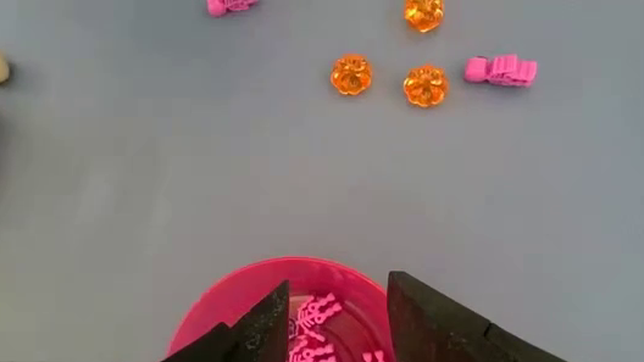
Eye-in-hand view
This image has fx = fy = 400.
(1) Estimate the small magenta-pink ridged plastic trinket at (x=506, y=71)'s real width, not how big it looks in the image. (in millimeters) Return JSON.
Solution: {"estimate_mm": 15}
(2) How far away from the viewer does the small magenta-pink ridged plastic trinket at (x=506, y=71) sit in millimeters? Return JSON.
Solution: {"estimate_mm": 207}
